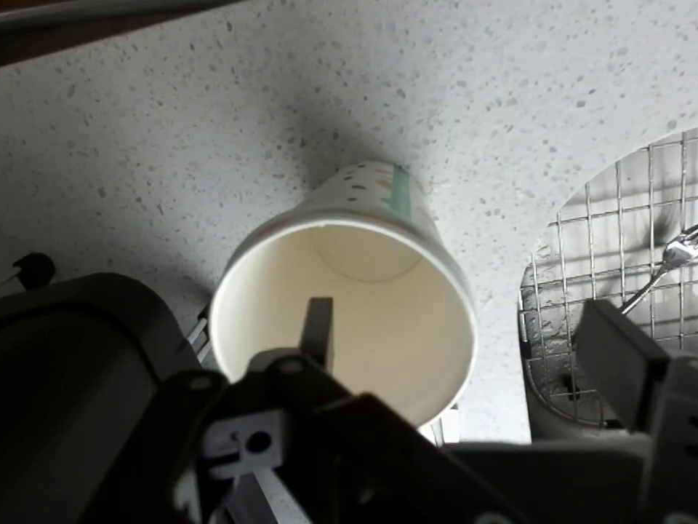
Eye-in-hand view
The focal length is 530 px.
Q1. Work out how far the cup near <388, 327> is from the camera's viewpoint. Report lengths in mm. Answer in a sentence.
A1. That's 240 millimetres.

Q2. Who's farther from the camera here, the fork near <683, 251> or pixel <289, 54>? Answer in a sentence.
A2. The fork near <683, 251> lies farther out.

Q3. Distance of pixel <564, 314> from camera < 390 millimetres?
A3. No.

